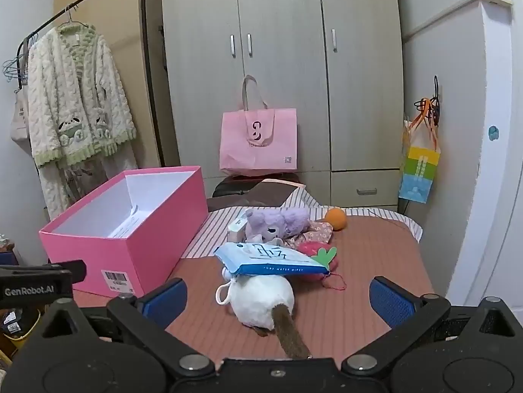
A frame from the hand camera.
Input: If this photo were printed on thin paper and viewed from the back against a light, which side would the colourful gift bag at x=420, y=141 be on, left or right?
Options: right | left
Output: left
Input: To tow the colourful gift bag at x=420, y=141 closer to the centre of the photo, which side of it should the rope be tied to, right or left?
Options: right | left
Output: left
